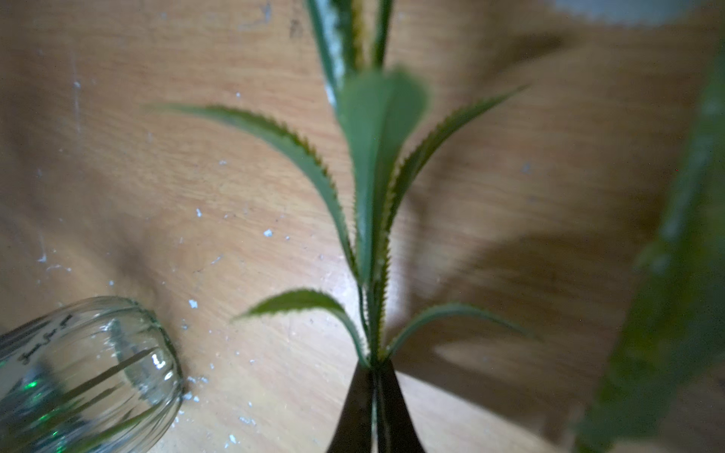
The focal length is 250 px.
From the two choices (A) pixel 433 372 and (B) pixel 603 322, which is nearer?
(B) pixel 603 322

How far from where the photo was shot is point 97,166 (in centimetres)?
16.2

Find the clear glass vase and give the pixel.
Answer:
(78, 373)

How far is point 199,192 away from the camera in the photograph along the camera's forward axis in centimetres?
12.5

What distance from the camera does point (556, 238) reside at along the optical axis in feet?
0.220

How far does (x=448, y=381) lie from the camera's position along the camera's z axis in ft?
0.297

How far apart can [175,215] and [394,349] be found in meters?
0.132

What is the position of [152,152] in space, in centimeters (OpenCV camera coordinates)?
(-11.3, -3.5, 13.4)

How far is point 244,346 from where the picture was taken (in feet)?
0.457

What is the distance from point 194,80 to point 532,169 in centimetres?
13.3

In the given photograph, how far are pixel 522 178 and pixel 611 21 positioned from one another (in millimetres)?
34

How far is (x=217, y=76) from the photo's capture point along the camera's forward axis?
0.104 meters

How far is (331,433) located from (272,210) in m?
0.105

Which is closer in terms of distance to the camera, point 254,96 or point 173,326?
point 254,96

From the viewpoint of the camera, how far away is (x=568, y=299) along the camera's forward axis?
0.227 ft

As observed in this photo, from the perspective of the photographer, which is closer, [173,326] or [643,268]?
[643,268]

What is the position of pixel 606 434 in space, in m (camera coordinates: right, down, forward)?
(0.069, 0.056, 0.073)

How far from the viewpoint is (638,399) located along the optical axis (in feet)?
0.221
